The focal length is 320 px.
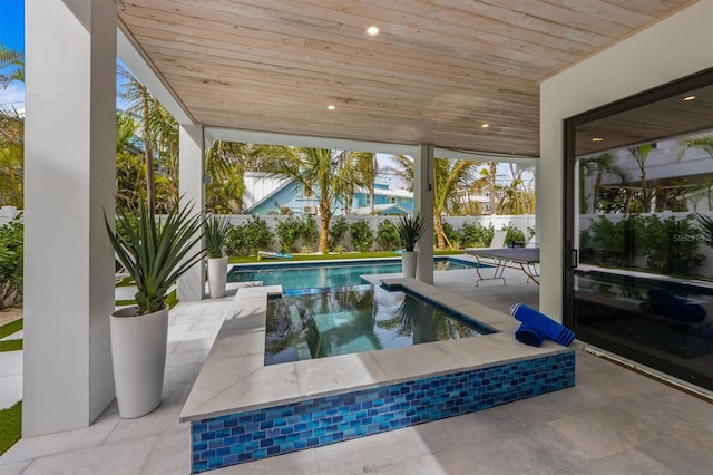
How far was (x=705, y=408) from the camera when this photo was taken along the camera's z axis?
2.26 metres

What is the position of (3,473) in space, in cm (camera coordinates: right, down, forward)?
(-186, 124, 169)

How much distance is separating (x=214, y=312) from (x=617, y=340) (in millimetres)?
4889

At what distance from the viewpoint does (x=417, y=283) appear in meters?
5.48

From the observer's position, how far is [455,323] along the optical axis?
3.67 meters

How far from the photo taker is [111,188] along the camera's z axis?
2389 millimetres

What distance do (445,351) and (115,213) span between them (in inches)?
107

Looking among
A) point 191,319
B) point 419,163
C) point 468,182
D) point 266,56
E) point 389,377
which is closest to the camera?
point 389,377

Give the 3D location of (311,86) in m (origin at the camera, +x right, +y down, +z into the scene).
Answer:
(-0.56, -1.87, 3.99)

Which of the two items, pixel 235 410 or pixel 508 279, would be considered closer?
pixel 235 410

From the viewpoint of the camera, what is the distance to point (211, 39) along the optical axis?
297 centimetres

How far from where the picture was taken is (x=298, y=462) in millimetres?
1794

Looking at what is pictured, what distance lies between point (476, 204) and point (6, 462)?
1807 centimetres

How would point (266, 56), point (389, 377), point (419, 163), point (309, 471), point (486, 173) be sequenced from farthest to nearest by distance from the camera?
point (486, 173) → point (419, 163) → point (266, 56) → point (389, 377) → point (309, 471)

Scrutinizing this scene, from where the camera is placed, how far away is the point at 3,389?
2.48 metres

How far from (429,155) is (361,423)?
593cm

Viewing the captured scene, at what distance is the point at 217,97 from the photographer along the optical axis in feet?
14.3

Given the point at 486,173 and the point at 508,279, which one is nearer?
the point at 508,279

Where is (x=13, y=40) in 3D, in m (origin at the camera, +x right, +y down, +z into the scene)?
(-6.40, -3.67, 6.01)

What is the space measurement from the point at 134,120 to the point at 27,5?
8.11 meters

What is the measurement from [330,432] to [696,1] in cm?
411

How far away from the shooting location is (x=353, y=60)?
3383 mm

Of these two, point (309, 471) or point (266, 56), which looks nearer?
point (309, 471)
